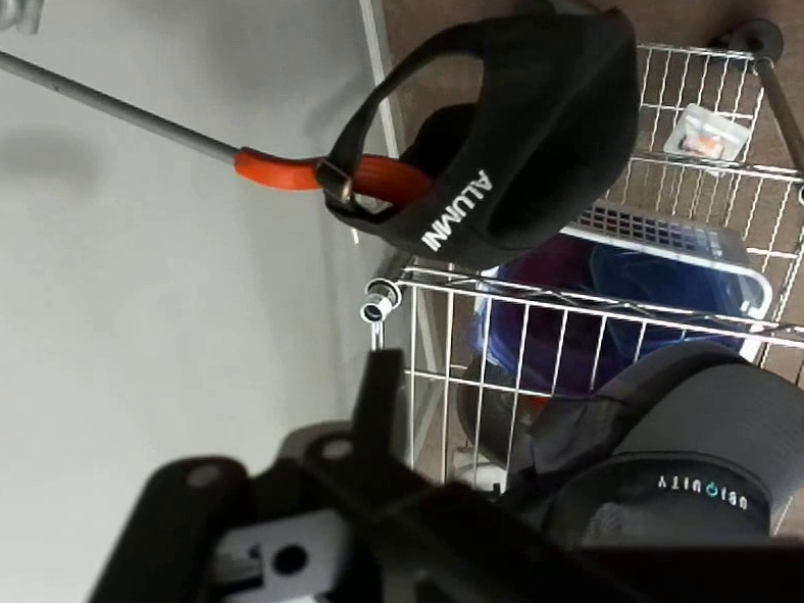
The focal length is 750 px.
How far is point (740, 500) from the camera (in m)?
0.53
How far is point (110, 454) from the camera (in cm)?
77.2
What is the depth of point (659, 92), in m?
1.30
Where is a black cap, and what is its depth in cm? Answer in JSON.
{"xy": [520, 153], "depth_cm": 37.2}
